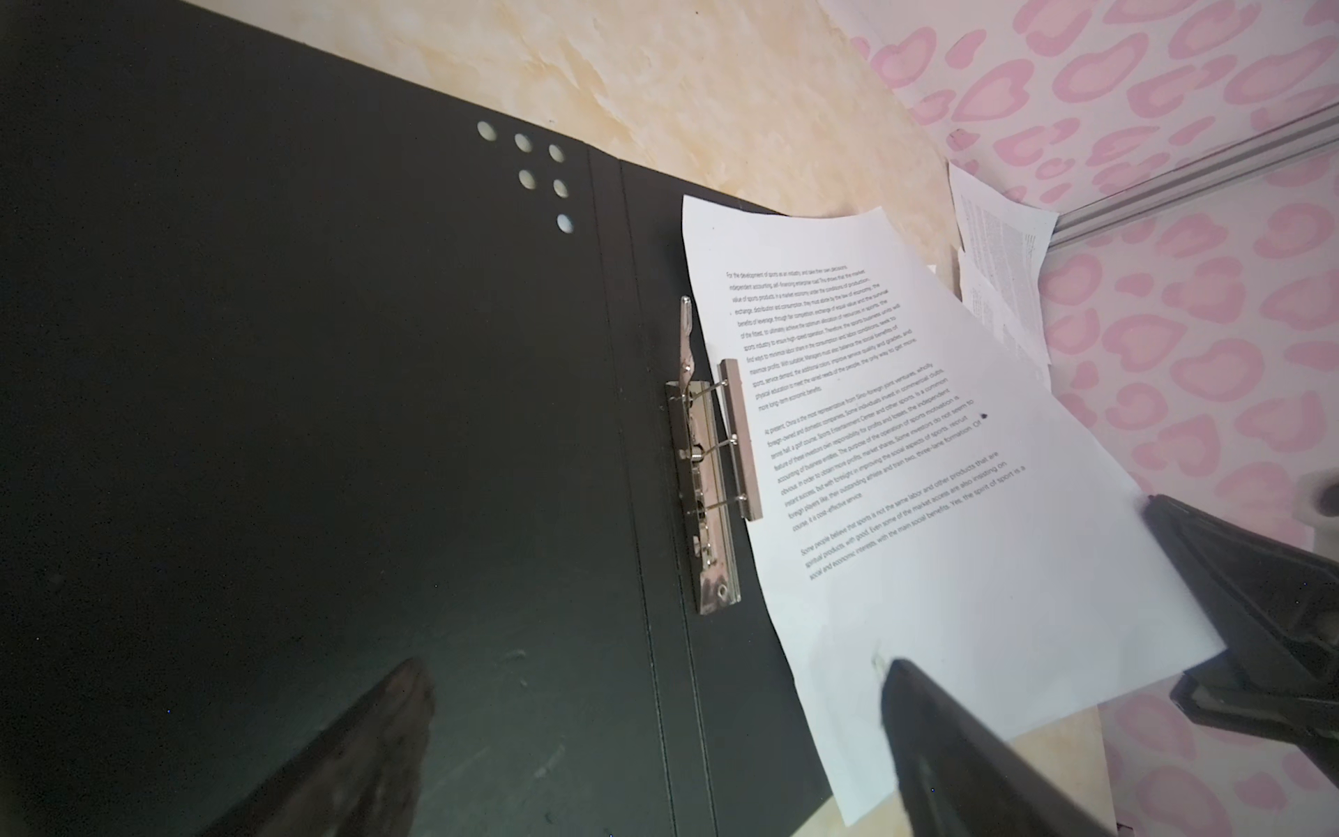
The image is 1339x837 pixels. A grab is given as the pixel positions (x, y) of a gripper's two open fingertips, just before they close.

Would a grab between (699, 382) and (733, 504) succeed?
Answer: No

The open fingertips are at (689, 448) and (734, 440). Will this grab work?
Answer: Yes

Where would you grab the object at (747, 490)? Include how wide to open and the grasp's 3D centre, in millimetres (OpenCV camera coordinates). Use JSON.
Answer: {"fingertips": [[695, 352], [732, 538]], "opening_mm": 84, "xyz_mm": [29, 11, 222]}

